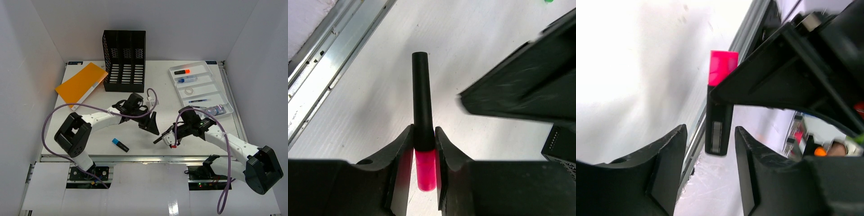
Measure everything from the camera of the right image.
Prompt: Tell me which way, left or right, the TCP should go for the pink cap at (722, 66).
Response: Right

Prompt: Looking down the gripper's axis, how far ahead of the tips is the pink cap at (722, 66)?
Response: Approximately 0.045 m

